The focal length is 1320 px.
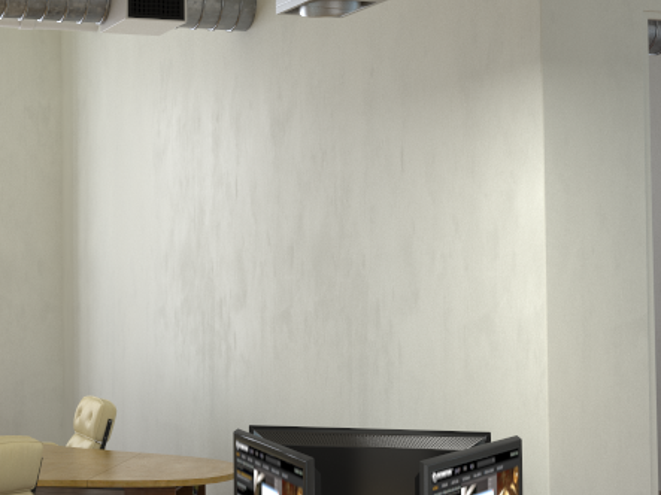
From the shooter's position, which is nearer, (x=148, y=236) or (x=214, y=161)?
(x=214, y=161)

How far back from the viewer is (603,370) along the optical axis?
6287mm

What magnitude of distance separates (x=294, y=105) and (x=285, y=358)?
5.09 feet

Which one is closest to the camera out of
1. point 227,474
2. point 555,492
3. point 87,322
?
point 555,492

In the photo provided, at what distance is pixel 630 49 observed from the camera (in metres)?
6.41

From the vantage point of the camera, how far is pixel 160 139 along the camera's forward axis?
10.1 metres

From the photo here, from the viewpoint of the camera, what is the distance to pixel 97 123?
1133 centimetres

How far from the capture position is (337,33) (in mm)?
7732

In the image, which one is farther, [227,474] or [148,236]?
[148,236]

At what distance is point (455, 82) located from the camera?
6739 mm

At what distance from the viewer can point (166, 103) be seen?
9.97 meters

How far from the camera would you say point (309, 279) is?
8.01 m

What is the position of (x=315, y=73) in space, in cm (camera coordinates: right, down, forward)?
(-10, -102, 796)

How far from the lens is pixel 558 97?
6.22 meters

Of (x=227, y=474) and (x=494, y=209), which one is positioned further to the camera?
(x=227, y=474)

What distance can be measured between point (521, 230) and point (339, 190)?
1.64 m

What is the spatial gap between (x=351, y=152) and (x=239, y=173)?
144cm

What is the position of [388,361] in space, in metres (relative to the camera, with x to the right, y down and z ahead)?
(0.29, 0.60, 7.25)

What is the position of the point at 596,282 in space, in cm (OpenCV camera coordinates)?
(114, 16, 628)

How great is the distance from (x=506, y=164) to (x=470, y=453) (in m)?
2.51

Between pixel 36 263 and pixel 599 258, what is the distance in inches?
273

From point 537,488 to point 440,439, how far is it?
169 cm

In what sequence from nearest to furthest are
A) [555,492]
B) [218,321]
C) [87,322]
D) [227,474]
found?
1. [555,492]
2. [227,474]
3. [218,321]
4. [87,322]
